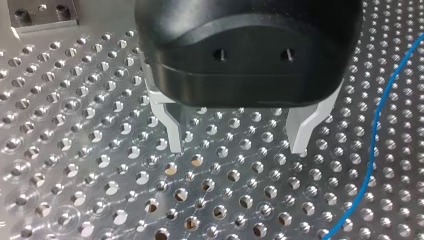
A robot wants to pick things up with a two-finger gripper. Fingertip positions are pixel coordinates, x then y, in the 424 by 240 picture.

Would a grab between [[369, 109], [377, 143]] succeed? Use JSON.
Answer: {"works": false, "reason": "slips"}

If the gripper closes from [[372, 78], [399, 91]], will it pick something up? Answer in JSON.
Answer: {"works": false, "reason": "slips"}

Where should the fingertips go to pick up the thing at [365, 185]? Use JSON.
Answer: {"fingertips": [[357, 127], [386, 140]]}

